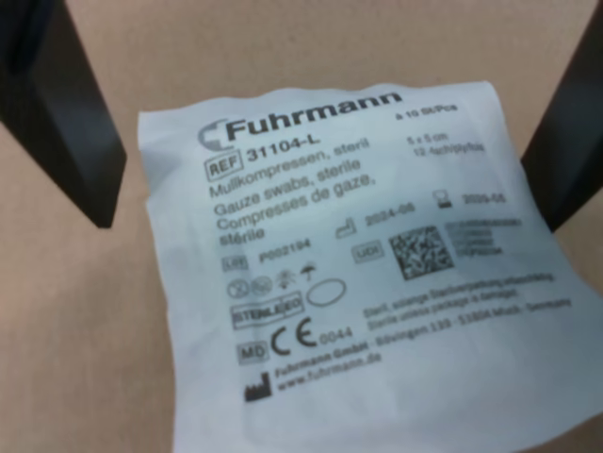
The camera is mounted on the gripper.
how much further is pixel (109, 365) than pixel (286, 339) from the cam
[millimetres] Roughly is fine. about 30 millimeters
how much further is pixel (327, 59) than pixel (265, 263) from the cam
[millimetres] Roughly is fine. about 60 millimeters
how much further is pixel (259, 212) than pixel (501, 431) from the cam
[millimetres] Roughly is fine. about 21 millimeters
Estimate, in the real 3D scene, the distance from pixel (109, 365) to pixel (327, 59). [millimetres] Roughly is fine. about 97 millimeters
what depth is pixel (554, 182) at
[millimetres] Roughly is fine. about 102 millimeters
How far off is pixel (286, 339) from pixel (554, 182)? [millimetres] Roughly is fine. about 54 millimeters
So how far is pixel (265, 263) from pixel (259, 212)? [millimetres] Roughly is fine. about 10 millimeters
